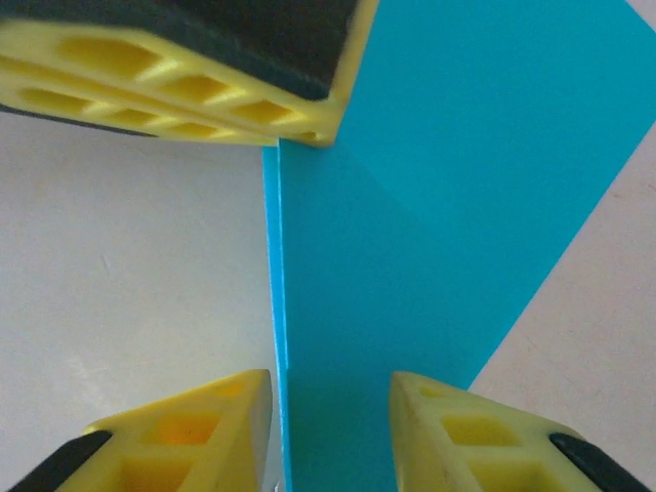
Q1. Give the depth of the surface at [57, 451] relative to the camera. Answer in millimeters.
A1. 59 mm

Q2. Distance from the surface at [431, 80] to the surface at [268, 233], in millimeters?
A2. 66 mm

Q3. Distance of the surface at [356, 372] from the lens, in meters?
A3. 0.107 m

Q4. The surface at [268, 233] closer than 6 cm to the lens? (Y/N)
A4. N

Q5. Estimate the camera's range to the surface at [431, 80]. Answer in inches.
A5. 4.7 in

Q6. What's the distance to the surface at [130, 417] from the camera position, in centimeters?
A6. 6.9 cm

